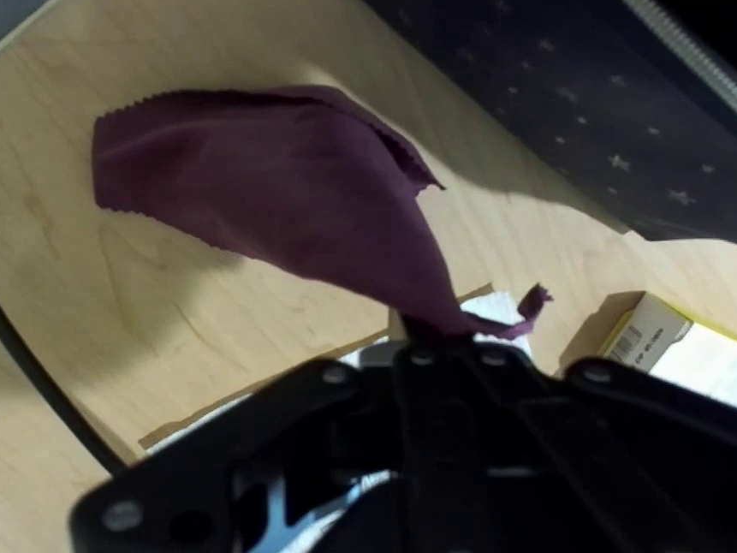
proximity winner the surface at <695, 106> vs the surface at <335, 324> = surface at <695, 106>
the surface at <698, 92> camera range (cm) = 14
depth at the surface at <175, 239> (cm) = 25
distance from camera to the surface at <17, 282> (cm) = 24
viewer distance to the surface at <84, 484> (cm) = 28
